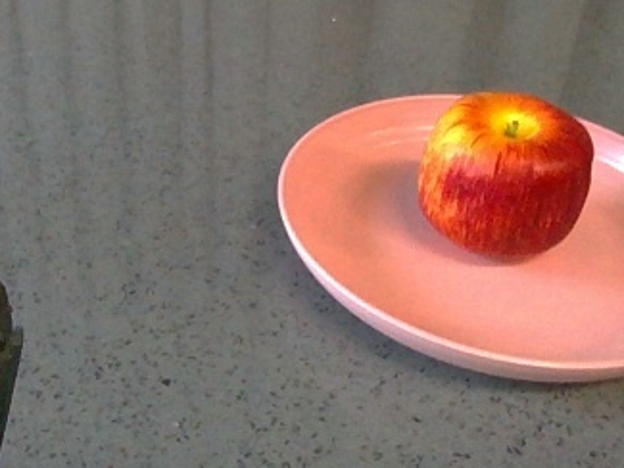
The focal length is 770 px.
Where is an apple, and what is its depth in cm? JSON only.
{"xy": [504, 175], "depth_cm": 30.1}
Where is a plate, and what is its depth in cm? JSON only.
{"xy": [538, 317], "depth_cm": 31.0}
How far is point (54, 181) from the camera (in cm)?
39.9
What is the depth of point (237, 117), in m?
0.461
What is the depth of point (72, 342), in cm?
29.9
